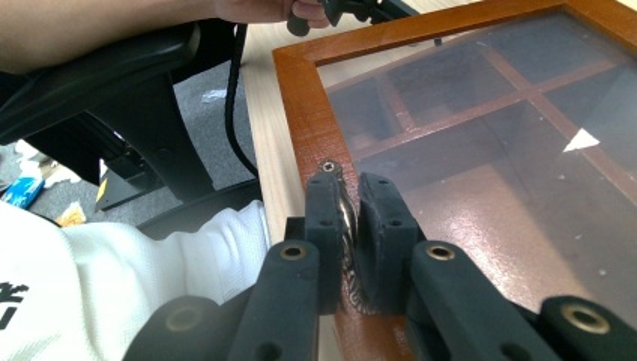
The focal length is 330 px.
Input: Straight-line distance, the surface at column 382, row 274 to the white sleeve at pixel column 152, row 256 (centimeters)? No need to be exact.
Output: 28cm
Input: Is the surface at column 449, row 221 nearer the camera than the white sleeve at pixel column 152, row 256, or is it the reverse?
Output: The surface at column 449, row 221
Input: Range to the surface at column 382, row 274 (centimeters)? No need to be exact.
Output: 8cm
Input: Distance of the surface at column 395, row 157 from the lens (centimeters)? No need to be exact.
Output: 18cm
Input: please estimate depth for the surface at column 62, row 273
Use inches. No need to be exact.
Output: 10in
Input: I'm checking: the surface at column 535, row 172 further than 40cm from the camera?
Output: No
